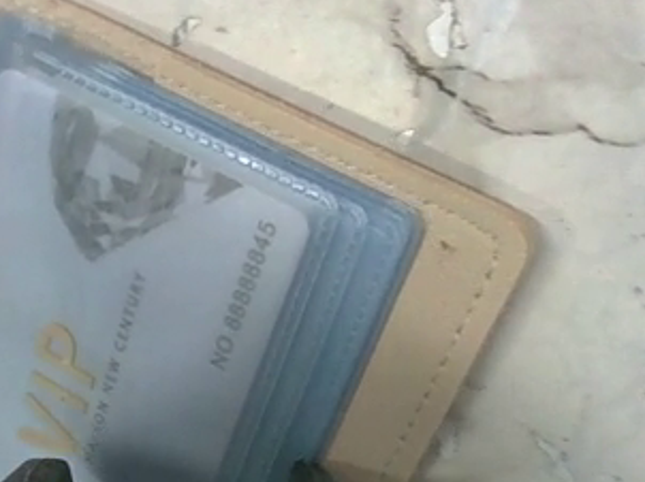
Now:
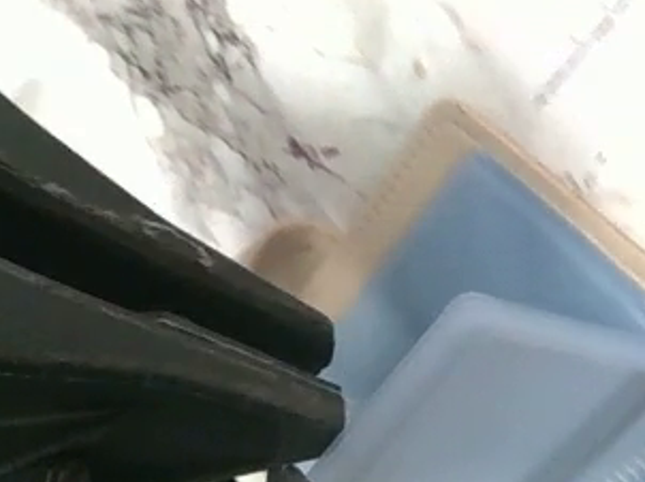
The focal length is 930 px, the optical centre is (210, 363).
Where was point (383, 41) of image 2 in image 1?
out of view
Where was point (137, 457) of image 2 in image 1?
moved
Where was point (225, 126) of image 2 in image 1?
out of view
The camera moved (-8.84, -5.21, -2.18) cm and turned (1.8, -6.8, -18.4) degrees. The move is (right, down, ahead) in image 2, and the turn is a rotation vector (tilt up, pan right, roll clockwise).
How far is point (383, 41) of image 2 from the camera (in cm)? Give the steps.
Same point in image 1: out of view, so can't triangulate
Depth ≈ 20.3 cm
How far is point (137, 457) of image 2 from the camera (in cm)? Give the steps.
Same point in image 1: it moved, so can't triangulate
Depth ≈ 14.7 cm
